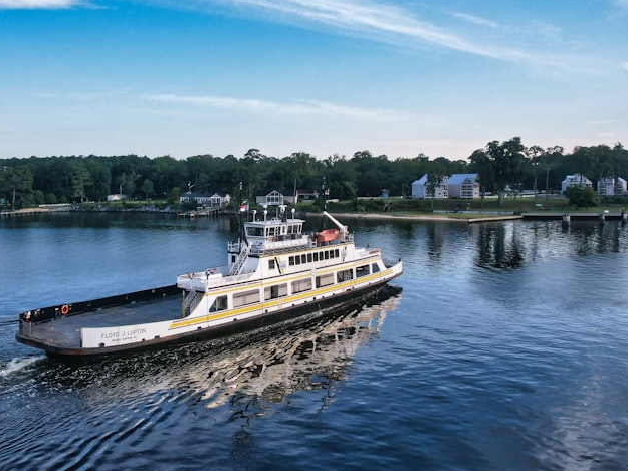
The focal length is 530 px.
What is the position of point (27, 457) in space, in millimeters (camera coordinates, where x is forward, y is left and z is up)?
(20541, 11556, -8980)

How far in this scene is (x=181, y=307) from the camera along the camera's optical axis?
3898 centimetres

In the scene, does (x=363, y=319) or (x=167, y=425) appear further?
(x=363, y=319)

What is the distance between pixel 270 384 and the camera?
29.6 meters

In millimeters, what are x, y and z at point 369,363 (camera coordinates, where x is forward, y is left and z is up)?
(33810, -3382, -8033)

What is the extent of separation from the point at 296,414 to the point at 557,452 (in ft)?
36.9

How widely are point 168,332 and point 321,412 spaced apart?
40.3 feet

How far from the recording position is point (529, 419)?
25789mm

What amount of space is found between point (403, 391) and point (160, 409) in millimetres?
12839

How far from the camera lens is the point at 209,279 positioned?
36.3 metres

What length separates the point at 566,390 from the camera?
96.4ft

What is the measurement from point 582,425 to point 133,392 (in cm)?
2171

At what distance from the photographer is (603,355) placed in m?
35.3

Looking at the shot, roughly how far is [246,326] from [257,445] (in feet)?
53.1

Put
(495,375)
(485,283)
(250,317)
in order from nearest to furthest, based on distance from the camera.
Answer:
(495,375) < (250,317) < (485,283)

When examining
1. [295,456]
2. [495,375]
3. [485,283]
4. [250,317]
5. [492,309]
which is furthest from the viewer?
[485,283]

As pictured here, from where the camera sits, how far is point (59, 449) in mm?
21377

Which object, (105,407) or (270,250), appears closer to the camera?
(105,407)

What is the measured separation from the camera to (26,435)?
22.1 metres

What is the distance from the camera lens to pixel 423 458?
72.9 ft

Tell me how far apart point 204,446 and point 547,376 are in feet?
65.7

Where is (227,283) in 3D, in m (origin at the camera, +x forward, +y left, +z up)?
(37.53, 6.21, -3.47)

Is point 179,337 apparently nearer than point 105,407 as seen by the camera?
No
